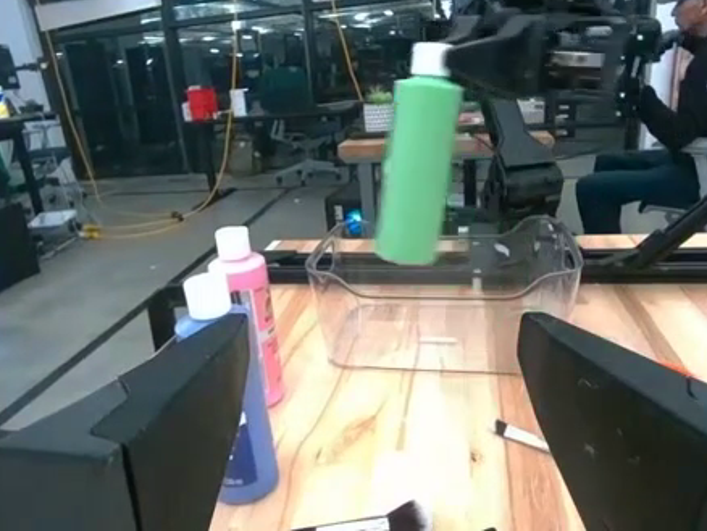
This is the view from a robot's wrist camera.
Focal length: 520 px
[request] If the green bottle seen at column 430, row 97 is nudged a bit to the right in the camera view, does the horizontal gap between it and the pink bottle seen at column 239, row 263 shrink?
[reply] no
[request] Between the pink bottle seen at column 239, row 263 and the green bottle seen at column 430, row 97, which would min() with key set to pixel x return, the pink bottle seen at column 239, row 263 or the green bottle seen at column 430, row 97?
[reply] the pink bottle
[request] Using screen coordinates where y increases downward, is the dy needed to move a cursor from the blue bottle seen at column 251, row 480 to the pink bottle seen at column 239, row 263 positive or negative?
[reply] negative
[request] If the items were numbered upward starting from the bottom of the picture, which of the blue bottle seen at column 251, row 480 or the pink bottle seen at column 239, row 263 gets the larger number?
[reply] the pink bottle
